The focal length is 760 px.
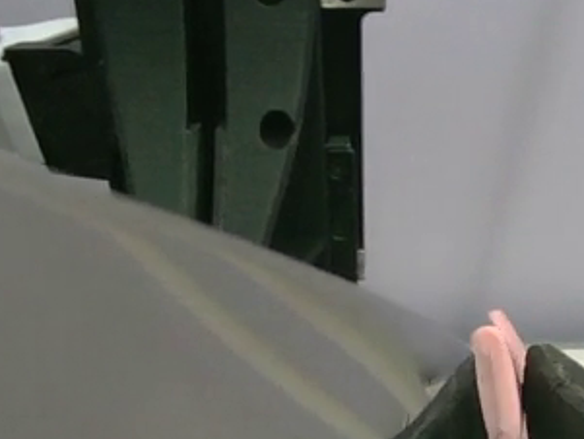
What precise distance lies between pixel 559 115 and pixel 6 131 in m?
0.524

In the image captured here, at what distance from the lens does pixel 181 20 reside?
0.180m

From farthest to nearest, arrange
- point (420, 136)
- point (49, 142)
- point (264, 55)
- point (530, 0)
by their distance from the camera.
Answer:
point (420, 136)
point (530, 0)
point (49, 142)
point (264, 55)

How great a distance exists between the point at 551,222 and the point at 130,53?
67.7 centimetres

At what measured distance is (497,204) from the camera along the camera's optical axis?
766mm

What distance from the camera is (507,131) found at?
71.8cm

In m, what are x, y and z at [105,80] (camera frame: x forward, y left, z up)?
(0.182, 0.042, 0.031)

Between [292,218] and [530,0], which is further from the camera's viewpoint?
[530,0]

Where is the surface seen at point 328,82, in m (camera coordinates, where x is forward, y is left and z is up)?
(0.208, -0.010, 0.037)

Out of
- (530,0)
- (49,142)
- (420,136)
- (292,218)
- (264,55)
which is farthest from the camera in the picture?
(420,136)

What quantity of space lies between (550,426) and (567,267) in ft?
2.481

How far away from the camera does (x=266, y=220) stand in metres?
0.171

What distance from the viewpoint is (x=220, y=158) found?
0.583ft

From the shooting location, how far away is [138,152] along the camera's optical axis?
0.177m

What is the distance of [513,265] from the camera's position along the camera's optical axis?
0.810m

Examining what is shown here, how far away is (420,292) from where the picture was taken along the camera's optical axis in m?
0.823

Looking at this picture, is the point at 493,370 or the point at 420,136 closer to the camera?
the point at 493,370

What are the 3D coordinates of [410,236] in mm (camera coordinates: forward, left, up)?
(780, -123, -17)

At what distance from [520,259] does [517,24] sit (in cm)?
26.4

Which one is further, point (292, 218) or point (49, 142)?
point (49, 142)

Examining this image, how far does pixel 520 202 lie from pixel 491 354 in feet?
2.193

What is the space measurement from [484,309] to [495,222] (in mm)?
120

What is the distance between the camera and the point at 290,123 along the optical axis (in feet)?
0.587
